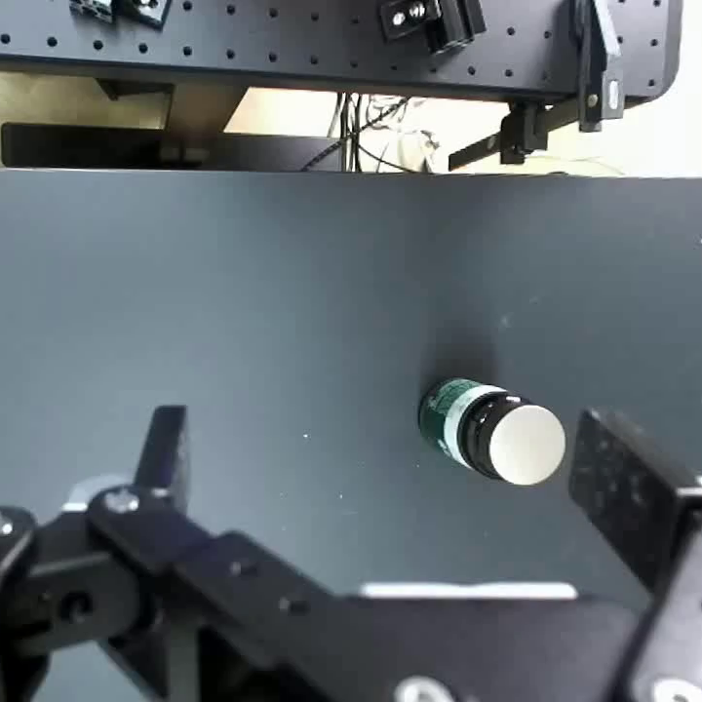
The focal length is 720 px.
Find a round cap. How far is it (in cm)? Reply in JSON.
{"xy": [527, 435], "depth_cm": 48.8}
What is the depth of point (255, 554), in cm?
9.5
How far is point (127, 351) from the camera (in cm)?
55.1
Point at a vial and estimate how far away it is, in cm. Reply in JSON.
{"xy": [485, 425], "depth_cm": 50.0}
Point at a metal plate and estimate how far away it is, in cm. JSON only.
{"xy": [290, 45], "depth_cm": 52.3}
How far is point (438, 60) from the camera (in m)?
0.54
